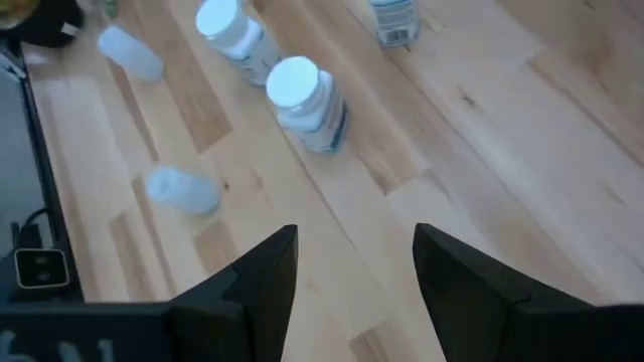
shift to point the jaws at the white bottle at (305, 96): left by 26 mm, then up by 34 mm
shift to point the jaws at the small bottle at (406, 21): right by 55 mm, then up by 88 mm
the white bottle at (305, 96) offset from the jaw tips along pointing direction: 134 mm
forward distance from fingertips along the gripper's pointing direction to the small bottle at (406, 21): 213 mm
